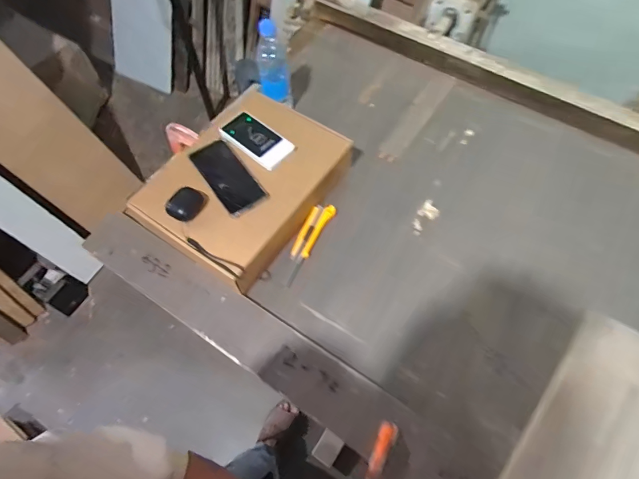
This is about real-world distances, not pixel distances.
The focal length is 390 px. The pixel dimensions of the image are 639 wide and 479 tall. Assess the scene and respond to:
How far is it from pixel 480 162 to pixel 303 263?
1.511 ft

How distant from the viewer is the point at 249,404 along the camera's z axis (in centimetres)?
145.0

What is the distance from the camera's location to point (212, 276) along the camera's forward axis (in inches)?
27.05

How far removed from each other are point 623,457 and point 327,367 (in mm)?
385

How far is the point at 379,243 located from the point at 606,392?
1.512ft

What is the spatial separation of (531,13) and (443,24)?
0.636 m

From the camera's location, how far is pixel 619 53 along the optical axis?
1.390m

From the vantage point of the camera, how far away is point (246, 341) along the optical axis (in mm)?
693

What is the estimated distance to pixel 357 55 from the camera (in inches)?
39.63

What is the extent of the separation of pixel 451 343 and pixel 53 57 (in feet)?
5.906

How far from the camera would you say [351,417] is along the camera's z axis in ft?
1.987

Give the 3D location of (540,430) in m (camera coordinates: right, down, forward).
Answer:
(0.219, 0.190, 0.385)

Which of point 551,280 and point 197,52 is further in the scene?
point 197,52

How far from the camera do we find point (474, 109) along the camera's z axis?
0.909 meters

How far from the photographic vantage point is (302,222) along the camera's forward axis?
30.05 inches

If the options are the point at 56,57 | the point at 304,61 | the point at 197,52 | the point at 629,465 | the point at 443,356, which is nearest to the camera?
the point at 629,465

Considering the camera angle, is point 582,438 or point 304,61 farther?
point 304,61

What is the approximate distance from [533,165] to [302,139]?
51.4 cm

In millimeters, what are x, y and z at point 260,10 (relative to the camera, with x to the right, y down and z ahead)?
(-248, -963, 1665)

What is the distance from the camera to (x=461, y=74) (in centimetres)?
95.7

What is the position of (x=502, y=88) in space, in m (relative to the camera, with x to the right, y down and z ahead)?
(0.437, -0.362, 0.938)

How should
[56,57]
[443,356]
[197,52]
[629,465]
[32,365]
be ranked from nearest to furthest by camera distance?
[629,465]
[443,356]
[32,365]
[56,57]
[197,52]
